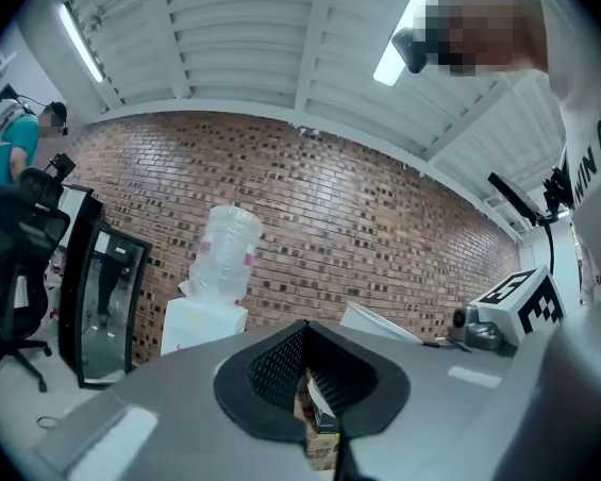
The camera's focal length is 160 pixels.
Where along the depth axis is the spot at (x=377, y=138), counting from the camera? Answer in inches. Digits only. 57.5
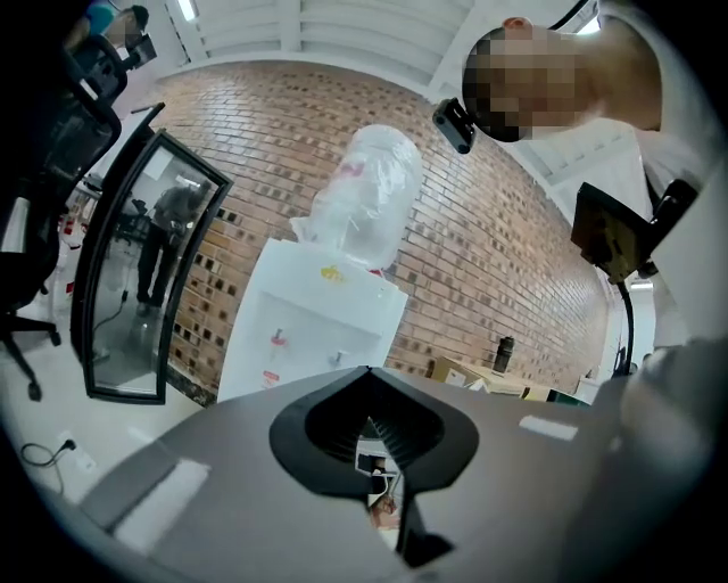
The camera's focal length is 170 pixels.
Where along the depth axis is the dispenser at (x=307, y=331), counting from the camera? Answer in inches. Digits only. 11.4
